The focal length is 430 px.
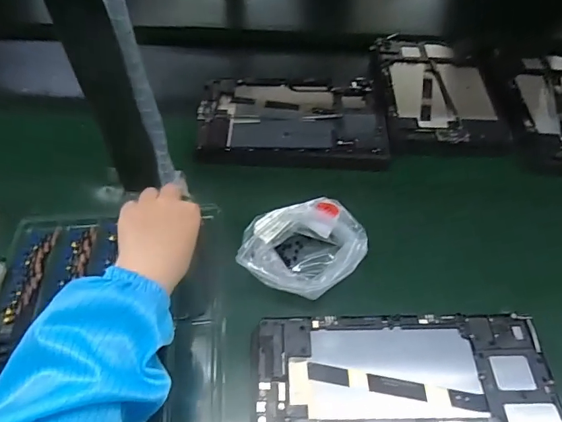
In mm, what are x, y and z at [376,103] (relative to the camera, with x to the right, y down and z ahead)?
(131, -147, 579)

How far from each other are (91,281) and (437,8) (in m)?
1.310

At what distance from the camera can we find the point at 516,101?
0.578 metres

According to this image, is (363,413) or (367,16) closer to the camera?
(363,413)

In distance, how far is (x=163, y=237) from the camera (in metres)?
0.363

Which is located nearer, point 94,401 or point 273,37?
point 94,401

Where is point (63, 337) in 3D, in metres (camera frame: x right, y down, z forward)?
(-0.145, 0.084, 0.284)

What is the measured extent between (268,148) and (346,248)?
176 mm

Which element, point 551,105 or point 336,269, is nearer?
point 336,269

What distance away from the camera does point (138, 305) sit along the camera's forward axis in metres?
0.306

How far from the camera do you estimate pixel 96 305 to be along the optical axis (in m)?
0.292

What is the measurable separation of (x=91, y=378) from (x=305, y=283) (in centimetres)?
19.9

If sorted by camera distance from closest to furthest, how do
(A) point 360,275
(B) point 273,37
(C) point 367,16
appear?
1. (A) point 360,275
2. (B) point 273,37
3. (C) point 367,16

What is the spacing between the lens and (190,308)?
0.422m

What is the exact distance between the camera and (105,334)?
11.80 inches

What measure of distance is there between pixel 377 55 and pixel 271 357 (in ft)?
1.675

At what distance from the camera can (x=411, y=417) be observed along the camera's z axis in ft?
1.085

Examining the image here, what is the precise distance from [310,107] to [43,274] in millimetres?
376

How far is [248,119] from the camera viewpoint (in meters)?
0.561

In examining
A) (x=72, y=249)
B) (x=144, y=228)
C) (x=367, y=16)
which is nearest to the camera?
(x=144, y=228)

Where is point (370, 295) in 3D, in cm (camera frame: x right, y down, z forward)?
(11.6, 11.0, 55.3)

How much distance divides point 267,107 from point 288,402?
37.9cm

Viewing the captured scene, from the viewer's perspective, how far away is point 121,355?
0.303 m
